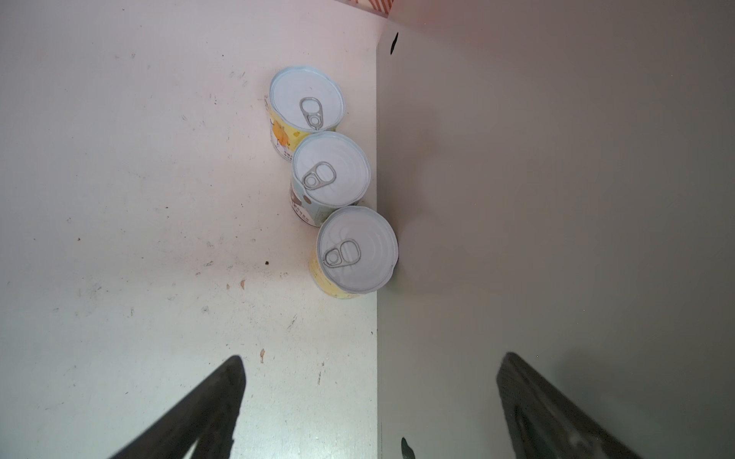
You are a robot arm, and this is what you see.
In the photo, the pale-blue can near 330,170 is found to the left of the gripper.
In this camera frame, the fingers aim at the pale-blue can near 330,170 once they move up.
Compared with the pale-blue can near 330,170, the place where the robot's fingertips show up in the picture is lower.
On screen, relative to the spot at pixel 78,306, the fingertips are lower.
